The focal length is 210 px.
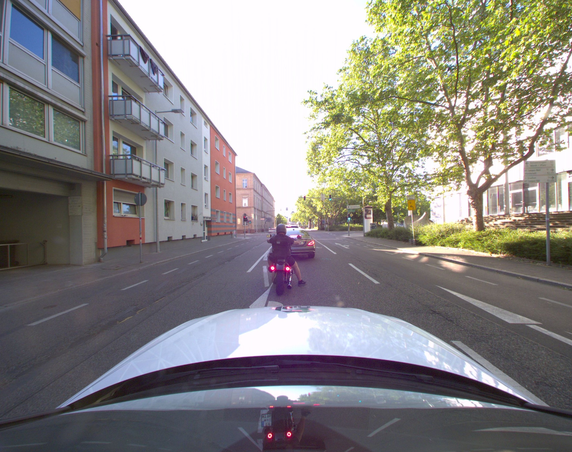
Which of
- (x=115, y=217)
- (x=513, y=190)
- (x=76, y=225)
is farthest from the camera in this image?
(x=513, y=190)

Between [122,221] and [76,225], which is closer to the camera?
[76,225]

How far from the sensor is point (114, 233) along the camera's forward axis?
1023cm

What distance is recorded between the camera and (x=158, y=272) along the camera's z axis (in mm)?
7821

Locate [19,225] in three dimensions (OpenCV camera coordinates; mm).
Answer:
(-11465, 25, 9079)

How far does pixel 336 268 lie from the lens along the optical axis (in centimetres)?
749

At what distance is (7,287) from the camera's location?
584cm

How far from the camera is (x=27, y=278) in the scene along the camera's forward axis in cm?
677

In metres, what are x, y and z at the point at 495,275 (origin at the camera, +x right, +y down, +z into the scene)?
(6.28, 1.53, 6.55)

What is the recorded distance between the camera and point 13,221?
9106 millimetres

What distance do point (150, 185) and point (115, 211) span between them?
214cm

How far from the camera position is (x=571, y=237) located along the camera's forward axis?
7.22 m

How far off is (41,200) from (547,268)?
18937 millimetres

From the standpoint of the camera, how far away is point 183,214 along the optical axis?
1703 centimetres

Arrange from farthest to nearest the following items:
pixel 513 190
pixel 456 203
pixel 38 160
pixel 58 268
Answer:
1. pixel 456 203
2. pixel 513 190
3. pixel 58 268
4. pixel 38 160

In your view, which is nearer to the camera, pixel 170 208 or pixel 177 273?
pixel 177 273

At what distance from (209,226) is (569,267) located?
23273 millimetres

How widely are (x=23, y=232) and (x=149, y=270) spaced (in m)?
5.95

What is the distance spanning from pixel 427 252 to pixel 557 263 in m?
4.49

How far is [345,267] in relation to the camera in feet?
25.5

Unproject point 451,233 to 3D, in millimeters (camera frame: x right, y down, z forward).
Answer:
(9913, 504, 13114)

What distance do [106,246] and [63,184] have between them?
2926mm

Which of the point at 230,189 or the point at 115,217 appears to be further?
the point at 230,189
